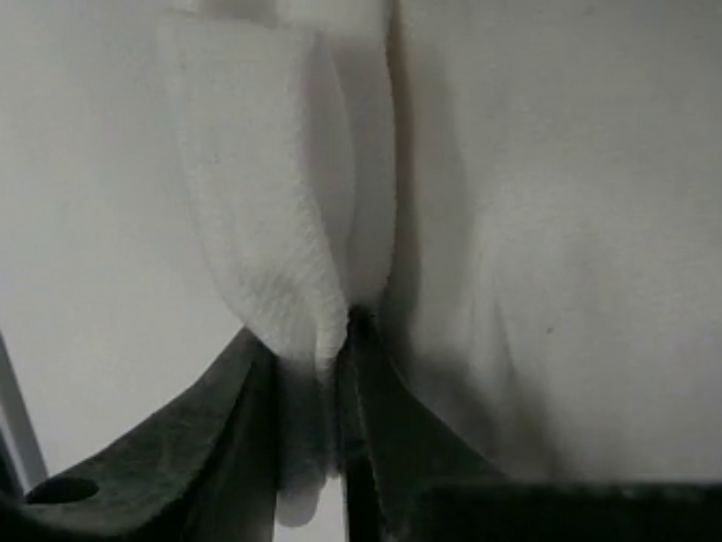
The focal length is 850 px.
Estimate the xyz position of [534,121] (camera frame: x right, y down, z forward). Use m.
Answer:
(0.024, -0.021, 0.119)

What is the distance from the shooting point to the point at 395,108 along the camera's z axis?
133 mm

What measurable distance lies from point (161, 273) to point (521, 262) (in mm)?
94

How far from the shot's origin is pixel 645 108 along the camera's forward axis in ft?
0.355

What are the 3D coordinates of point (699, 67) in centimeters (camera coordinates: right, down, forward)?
(4.1, -2.5, 10.2)

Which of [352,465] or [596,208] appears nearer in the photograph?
[352,465]

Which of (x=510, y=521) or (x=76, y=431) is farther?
(x=76, y=431)

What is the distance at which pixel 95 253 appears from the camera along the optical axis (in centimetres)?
20.7

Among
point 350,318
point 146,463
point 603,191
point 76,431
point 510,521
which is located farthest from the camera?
point 76,431

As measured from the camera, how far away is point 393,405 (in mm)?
101

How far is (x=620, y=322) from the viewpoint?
12.1 cm

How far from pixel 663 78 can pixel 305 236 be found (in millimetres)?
53

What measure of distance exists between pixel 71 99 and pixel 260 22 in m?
0.084

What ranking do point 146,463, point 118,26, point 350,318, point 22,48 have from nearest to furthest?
point 146,463, point 350,318, point 118,26, point 22,48

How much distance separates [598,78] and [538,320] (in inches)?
1.52

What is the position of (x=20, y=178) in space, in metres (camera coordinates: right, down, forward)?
(-0.090, -0.024, 0.219)

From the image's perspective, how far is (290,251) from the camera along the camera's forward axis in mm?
124

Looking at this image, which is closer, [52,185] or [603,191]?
[603,191]

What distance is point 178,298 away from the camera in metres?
0.190

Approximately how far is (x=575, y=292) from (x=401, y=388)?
0.108ft

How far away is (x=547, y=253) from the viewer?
12.5 cm

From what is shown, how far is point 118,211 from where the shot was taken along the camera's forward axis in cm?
19.4
